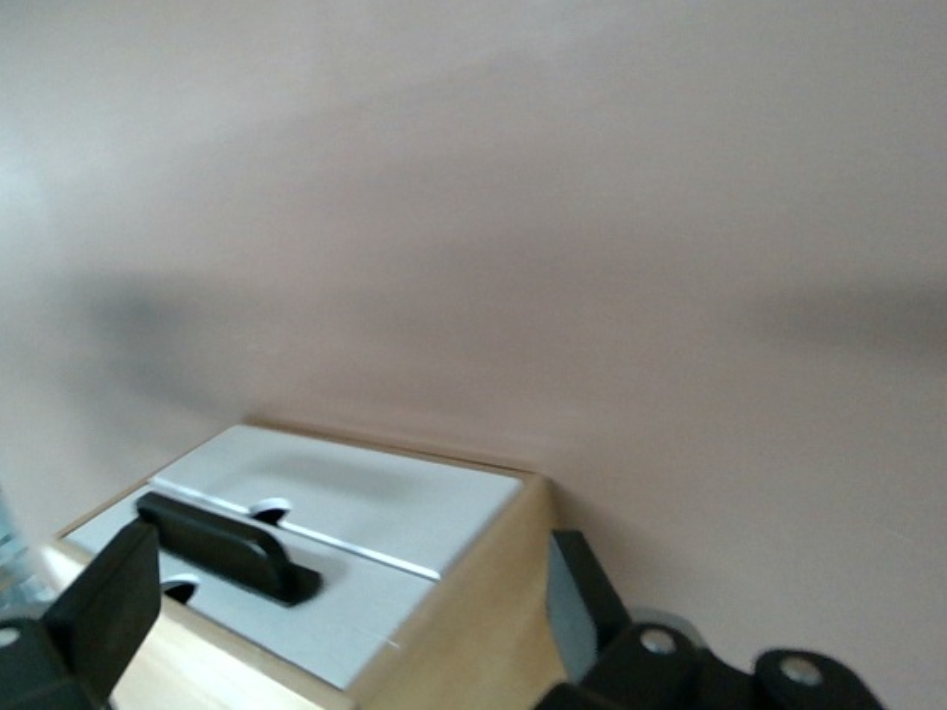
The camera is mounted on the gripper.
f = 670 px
The top drawer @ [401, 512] on the left side of the tool?

no

What's the approach-axis offset to the top drawer from the fingertips? No need to be exact.

11 inches

